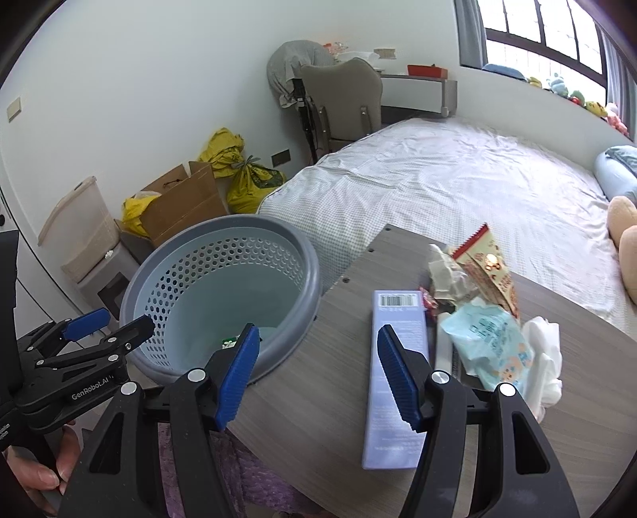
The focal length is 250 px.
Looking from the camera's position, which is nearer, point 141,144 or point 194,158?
point 141,144

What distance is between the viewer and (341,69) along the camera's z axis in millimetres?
859

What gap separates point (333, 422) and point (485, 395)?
0.437 feet

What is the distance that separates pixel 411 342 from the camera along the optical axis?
17.2cm

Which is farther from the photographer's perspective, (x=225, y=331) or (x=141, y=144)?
(x=141, y=144)

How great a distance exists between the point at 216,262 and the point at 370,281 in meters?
0.262

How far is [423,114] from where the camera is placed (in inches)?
46.36

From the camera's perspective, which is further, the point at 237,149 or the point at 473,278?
the point at 237,149

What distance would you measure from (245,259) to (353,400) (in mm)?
290

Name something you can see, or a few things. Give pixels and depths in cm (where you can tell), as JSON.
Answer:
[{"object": "light-blue tissue pack", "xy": [494, 343], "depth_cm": 14.2}, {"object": "red-and-cream snack wrapper", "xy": [490, 271], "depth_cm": 16.7}, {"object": "grey perforated basket", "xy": [315, 263], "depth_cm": 26.5}, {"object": "grey wood table", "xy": [303, 430], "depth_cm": 16.2}, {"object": "plush toy", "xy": [625, 239]}, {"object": "bed", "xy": [438, 179], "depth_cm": 58.9}]

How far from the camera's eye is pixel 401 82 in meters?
0.976

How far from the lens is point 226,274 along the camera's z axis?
402 millimetres

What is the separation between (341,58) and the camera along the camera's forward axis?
43.62 inches

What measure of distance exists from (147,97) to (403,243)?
1.315m

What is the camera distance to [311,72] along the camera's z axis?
0.956m

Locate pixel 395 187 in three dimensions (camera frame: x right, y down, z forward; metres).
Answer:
(0.192, -0.198, 0.573)

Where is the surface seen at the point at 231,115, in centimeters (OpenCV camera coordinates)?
(-50.7, -87.3, 115.2)

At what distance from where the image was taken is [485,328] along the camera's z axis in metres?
0.152
